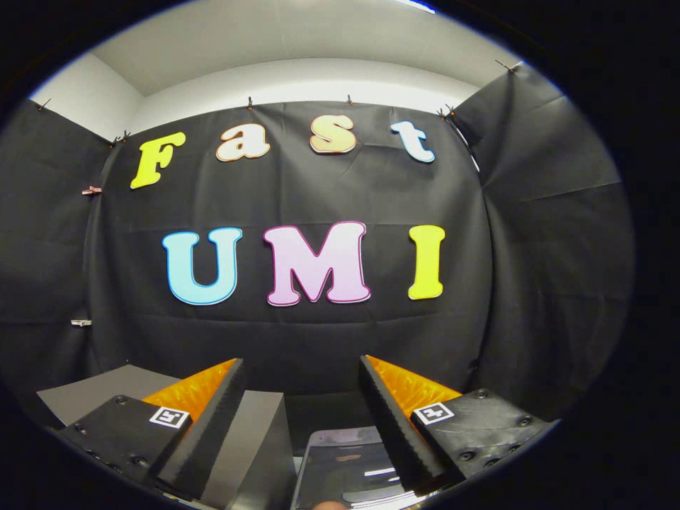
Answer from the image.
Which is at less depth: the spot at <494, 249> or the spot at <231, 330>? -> The nearer one is the spot at <231, 330>.
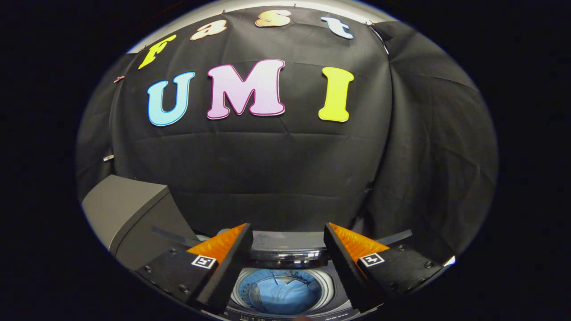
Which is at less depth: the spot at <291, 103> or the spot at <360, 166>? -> The nearer one is the spot at <291, 103>.
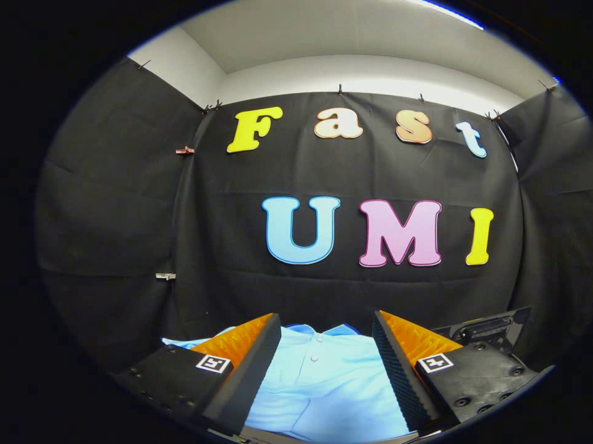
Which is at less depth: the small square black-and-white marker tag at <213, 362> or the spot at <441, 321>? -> The nearer one is the small square black-and-white marker tag at <213, 362>.
